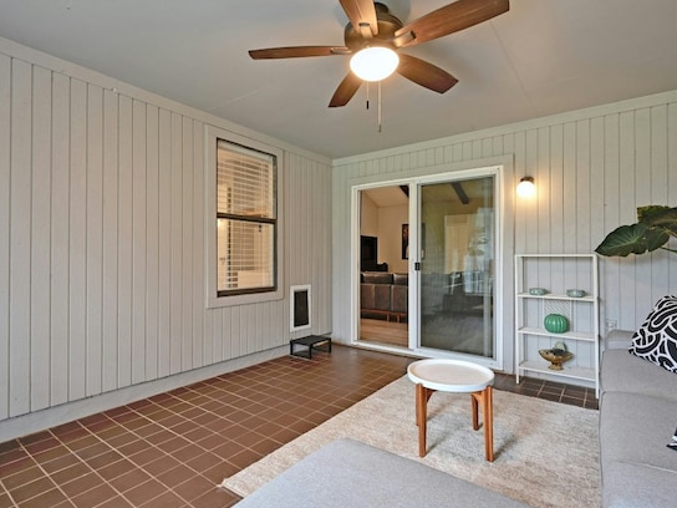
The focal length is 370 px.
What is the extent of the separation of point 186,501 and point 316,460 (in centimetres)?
93

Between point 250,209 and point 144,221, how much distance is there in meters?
1.20

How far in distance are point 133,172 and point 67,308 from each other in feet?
3.79

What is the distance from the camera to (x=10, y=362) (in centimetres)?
240

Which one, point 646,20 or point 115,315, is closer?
point 646,20

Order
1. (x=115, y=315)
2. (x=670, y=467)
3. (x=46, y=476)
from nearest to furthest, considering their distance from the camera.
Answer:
1. (x=670, y=467)
2. (x=46, y=476)
3. (x=115, y=315)

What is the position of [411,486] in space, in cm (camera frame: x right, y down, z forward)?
(23, 75, 119)

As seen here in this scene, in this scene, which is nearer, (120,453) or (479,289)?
(120,453)

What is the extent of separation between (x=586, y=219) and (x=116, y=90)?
4.22m

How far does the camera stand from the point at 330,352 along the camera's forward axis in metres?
4.59

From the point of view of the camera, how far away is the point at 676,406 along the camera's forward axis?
1713mm

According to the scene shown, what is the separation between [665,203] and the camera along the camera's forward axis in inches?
122

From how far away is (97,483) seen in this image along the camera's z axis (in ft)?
6.40

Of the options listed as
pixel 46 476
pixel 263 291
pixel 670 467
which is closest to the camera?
pixel 670 467

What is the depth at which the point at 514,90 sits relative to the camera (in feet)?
9.90

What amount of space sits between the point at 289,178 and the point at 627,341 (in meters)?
3.65

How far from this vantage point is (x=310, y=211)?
482cm

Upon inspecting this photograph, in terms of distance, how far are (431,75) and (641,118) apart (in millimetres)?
2256

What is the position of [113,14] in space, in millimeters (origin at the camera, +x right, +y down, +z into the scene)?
(-1301, -1387, 2124)

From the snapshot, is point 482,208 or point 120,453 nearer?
point 120,453

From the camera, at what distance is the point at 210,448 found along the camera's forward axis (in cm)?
230

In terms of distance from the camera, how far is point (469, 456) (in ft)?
7.06

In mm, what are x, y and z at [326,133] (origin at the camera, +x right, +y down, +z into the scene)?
(-134, -1356, 4136)
